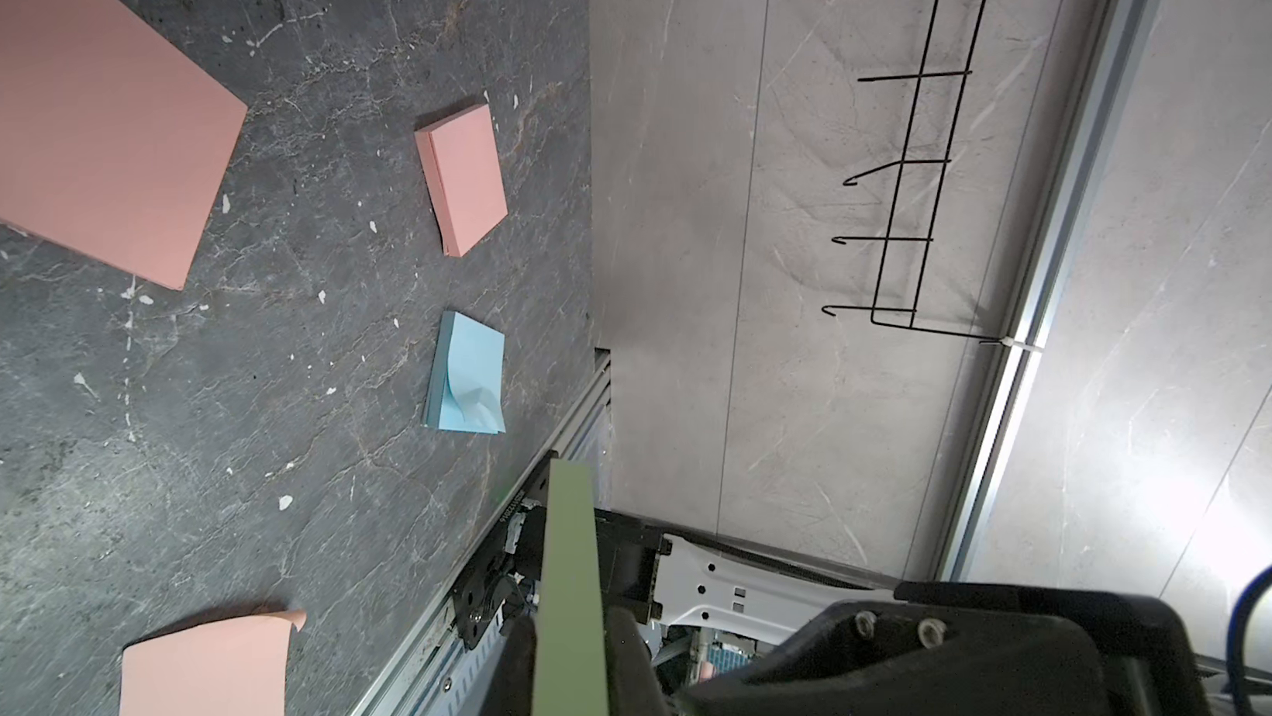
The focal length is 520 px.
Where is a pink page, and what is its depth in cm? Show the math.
Location: (65, 126)
Edge pixels: (25, 230), (128, 10)
Size in pixels = √((128 - 25)² + (230 - 10)²) = 243 px
Real size ≈ 7.6 cm
Depth = focal length × real size / size in pixels = 520 × 7.6 / 243 = 16.3 cm
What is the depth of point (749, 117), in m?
0.591
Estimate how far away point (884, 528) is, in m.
0.712
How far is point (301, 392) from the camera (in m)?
0.257
